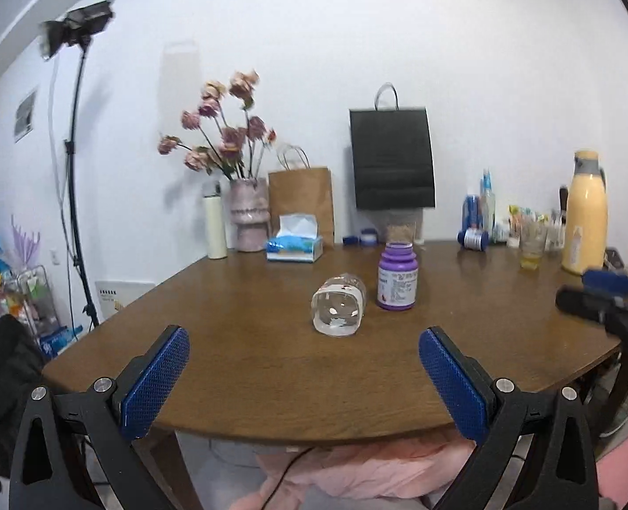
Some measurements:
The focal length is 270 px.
**Tell me how far into the scene the spot at (x=270, y=452) sits, measured from the camera. (in mm) Tell me briefly.**
It's 359 mm away.

**Check whether the spot at (x=237, y=311) lies at a greater depth than the spot at (x=80, y=237). Reply YES or NO.**
NO

**Estimate how far from the lens the spot at (x=324, y=220) is. (in mm) Tell me briefly.**
873 mm from the camera.

**What depth would a depth sensor at the camera report for the spot at (x=445, y=423)? (in mm) Tell me briefly.**
Its depth is about 179 mm.

**Could you estimate how far the spot at (x=368, y=39) is from the camera? (in mm) Tell me briefly.**
Depth: 766 mm.

**Distance of the spot at (x=259, y=230) from the lens? (in mm) Tell me briefly.**
Close to 864 mm.

